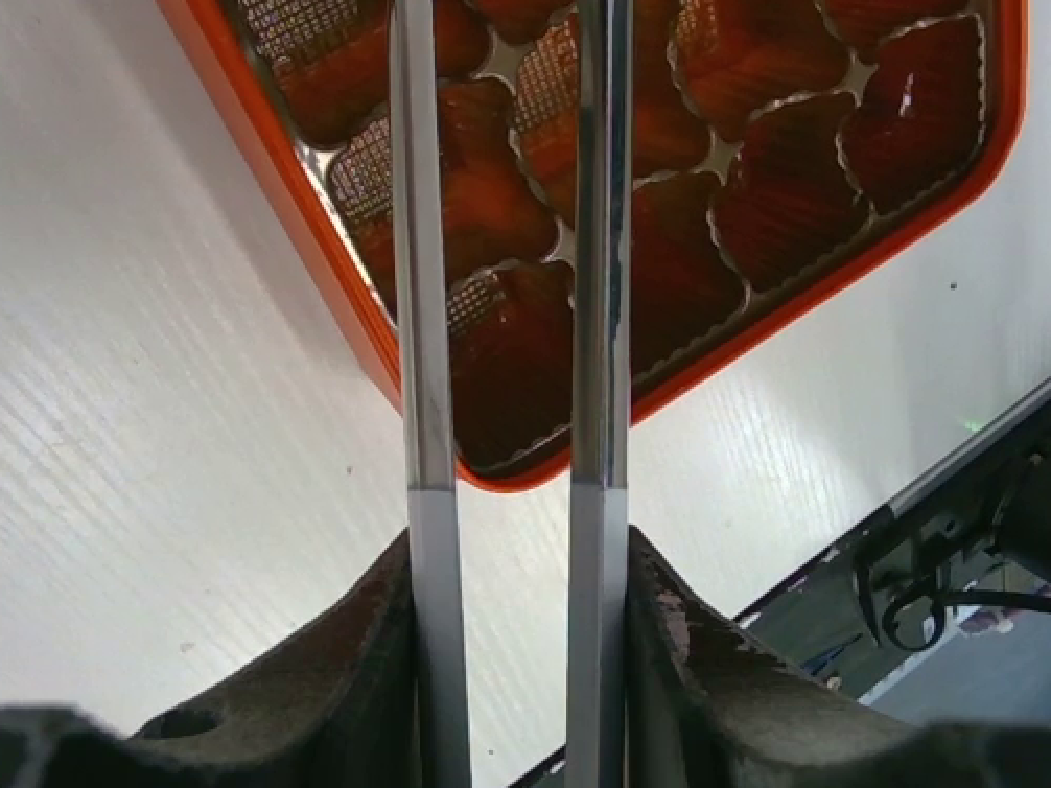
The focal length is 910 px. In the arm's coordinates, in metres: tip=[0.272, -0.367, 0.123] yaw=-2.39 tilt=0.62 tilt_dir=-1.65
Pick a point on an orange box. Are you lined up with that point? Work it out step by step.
Orange box: at (830, 30)
Where the gripper would land if lowered vertically: (325, 325)
Gap right in the picture ≈ 0.121 m
Gap up in the picture ≈ 0.071 m
Picture right, in the arm's axes = (cos(yaw), sin(yaw)) = (cos(-2.39), sin(-2.39)) = (-0.731, -0.683)
Picture up, in the arm's axes = (-sin(yaw), cos(yaw)) = (0.683, -0.731)
Move = gap right × picture right + gap up × picture up = 0.121 × (-0.731, -0.683) + 0.071 × (0.683, -0.731) = (-0.040, -0.135) m
New position = tip + move = (0.272, -0.367) + (-0.040, -0.135) = (0.232, -0.502) m
Distance to move = √((-0.040)² + (-0.135)²) = 0.141 m
Lined up (within 0.02 m)? 0.141 ≥ 0.02, so no
